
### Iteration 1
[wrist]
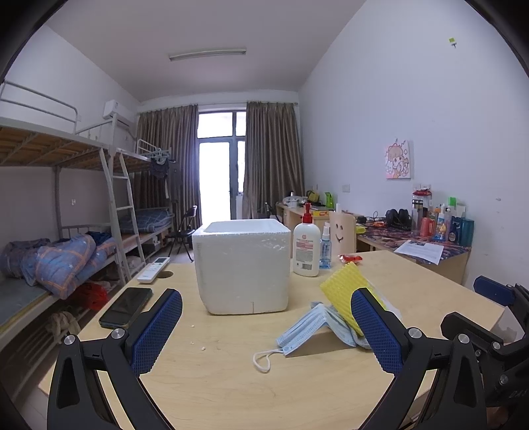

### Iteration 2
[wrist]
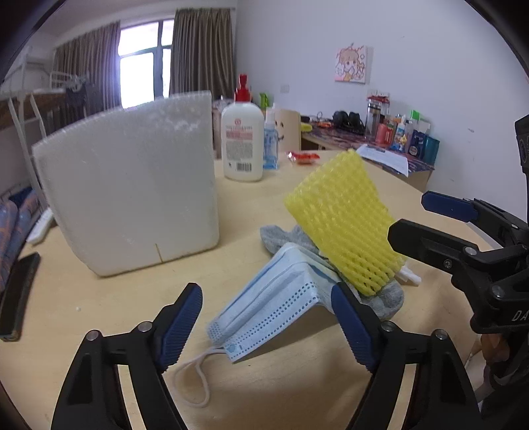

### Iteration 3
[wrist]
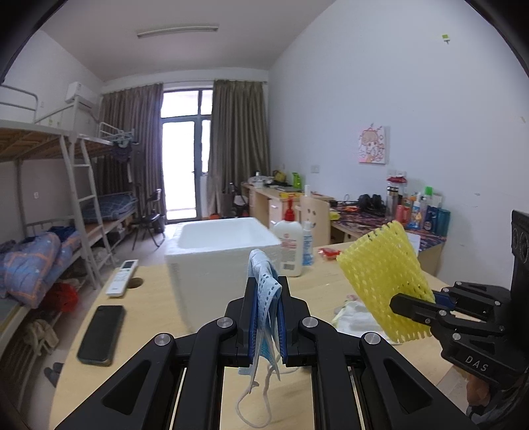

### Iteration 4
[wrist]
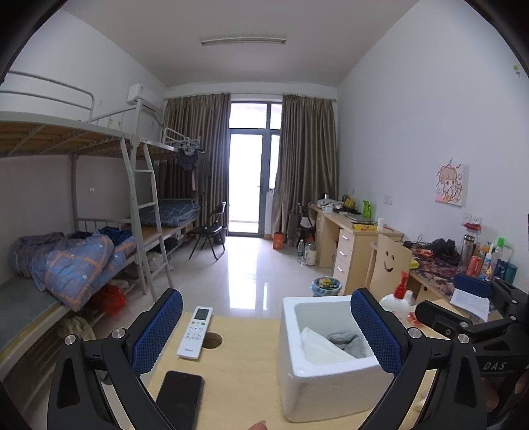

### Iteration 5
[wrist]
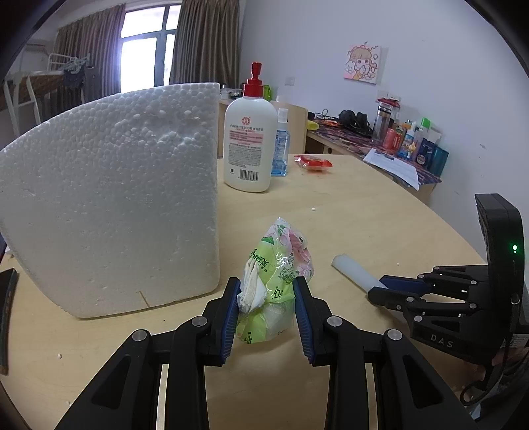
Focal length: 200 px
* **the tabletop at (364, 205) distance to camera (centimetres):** 33
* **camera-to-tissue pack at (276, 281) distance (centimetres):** 11
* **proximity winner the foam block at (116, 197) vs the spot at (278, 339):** foam block at (116, 197)
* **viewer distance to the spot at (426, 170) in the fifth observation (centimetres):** 71
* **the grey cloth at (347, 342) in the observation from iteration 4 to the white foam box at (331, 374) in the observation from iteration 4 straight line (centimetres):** 18
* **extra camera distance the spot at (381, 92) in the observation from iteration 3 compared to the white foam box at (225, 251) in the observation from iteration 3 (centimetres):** 81
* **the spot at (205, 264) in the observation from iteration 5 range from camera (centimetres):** 14
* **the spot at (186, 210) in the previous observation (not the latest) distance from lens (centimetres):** 302
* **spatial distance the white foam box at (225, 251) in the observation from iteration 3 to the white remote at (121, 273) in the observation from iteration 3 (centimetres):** 38
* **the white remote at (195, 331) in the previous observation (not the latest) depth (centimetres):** 41
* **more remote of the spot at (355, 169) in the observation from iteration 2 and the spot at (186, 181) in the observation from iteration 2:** spot at (186, 181) in the observation from iteration 2
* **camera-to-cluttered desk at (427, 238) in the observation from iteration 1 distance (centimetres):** 87
